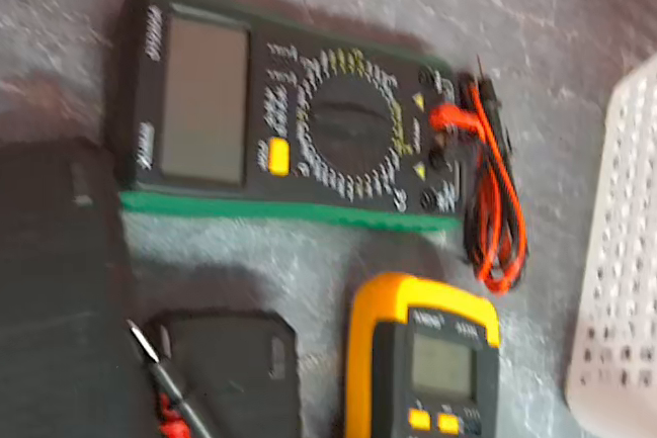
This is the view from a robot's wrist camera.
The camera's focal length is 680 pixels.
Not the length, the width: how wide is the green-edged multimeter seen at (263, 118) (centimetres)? Approximately 7.9 centimetres.
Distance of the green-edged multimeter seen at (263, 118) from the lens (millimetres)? 284 millimetres, roughly.
